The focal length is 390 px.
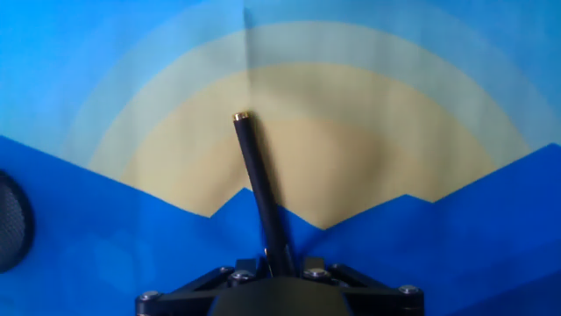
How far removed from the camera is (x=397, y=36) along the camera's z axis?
0.232 meters

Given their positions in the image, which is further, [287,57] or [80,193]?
[80,193]

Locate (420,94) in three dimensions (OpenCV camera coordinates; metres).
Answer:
(0.082, -0.036, 0.236)

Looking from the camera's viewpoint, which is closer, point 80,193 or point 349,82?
point 349,82

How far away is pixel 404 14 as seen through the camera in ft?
0.755

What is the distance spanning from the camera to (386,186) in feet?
0.809

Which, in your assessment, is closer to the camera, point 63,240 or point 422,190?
point 422,190

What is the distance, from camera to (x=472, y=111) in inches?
9.27

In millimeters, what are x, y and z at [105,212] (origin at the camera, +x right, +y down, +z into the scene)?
(-119, 39, 266)

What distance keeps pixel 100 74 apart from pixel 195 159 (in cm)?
8.0

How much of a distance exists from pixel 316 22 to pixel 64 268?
0.236 meters

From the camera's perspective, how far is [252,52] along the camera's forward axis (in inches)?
9.49

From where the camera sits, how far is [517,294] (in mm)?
249

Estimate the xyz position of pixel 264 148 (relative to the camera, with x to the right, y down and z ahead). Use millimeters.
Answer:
(-12, -4, 250)

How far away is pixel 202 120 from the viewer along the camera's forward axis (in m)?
0.251

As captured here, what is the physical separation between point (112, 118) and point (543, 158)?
0.266 metres

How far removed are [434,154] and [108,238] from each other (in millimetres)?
219

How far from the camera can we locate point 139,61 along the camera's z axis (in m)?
0.248

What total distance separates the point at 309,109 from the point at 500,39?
0.116 meters

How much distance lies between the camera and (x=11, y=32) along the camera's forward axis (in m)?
0.252

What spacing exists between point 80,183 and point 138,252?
2.34 inches
